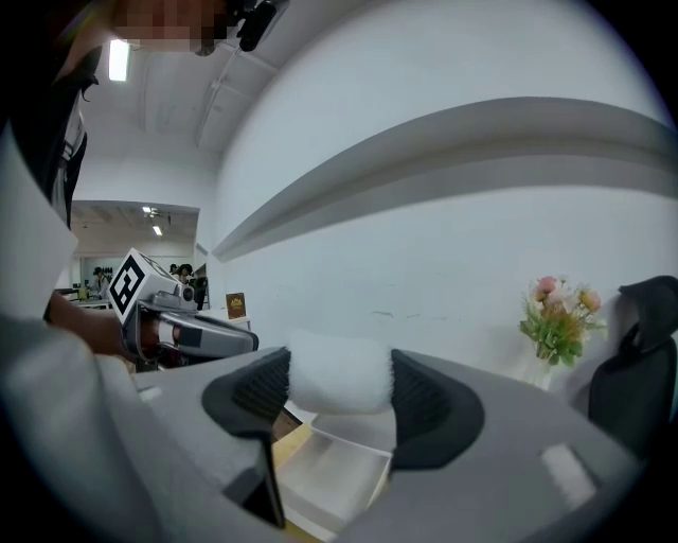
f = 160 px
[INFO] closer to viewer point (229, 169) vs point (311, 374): Point (311, 374)
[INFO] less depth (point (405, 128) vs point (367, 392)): Point (367, 392)
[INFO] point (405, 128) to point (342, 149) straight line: 19.4 cm
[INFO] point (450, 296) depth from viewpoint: 40.4 cm
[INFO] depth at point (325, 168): 51.1 cm
